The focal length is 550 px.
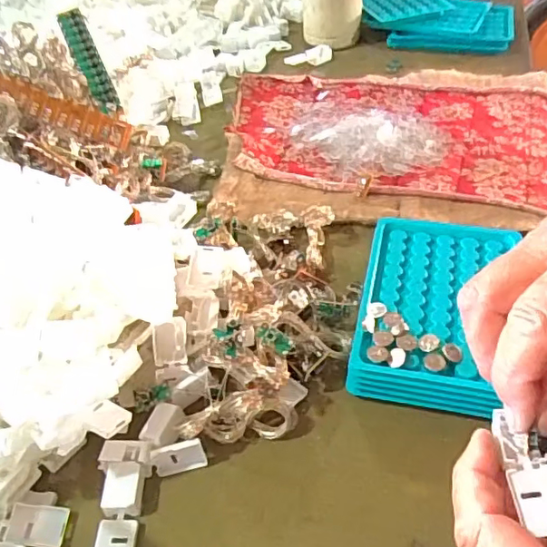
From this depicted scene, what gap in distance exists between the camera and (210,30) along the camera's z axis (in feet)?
2.17

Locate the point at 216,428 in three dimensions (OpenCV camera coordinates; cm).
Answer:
(-3.2, 8.6, 30.6)

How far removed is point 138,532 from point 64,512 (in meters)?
0.04

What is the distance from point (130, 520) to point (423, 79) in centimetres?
47.3

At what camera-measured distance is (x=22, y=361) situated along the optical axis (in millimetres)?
283

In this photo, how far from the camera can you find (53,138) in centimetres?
40.3

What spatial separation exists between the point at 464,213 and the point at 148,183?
25.3 cm

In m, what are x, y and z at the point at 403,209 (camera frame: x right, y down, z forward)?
(0.100, -0.049, 0.424)

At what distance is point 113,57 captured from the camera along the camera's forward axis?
0.59 meters

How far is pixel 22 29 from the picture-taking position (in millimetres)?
483

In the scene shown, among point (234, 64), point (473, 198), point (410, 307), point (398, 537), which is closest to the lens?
point (398, 537)

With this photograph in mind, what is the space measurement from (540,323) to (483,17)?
1.733ft

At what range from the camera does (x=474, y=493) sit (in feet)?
0.70

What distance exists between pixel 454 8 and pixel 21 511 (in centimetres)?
64.4

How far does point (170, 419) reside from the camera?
303 mm

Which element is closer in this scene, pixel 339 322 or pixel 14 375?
pixel 14 375

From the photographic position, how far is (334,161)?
0.47 metres

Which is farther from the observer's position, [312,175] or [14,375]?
[312,175]

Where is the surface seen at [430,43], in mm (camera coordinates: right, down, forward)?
(176, -258, 619)

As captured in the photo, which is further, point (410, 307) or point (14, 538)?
point (410, 307)

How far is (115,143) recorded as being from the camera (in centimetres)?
42.5

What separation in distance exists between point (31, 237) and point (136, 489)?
162 mm

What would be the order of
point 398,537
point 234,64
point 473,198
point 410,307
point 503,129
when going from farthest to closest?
point 234,64 > point 503,129 > point 473,198 > point 410,307 > point 398,537
